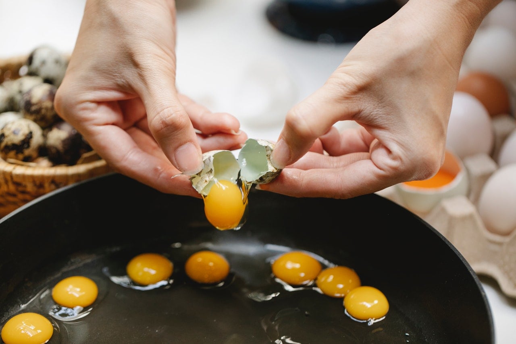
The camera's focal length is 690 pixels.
Camera distance of the egg yolk seen at [433, 180]? Tell me briefly.
About 0.46m from the camera.
What is the real-world size of the egg yolk seen at [433, 180] at its longest? Tell me briefly.
Probably 0.03m.
What depth would a depth sensor at the camera report for the white chicken egg seen at [469, 126]? Tell me briefly.
Around 0.47m.
